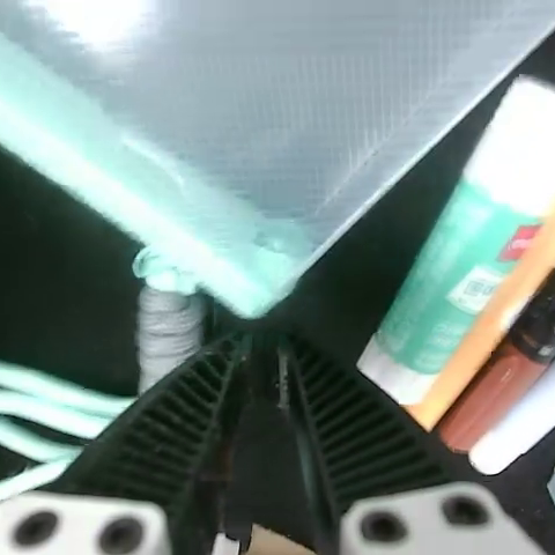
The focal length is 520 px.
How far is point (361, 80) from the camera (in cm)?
10.6
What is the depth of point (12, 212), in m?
0.13
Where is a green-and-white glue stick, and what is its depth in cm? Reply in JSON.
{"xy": [457, 272], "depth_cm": 11.0}
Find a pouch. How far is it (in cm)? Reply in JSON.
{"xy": [318, 116], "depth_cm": 11.0}
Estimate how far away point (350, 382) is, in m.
0.11
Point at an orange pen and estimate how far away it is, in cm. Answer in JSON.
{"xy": [549, 243], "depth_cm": 10.7}
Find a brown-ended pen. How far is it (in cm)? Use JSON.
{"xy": [491, 405], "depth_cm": 13.7}
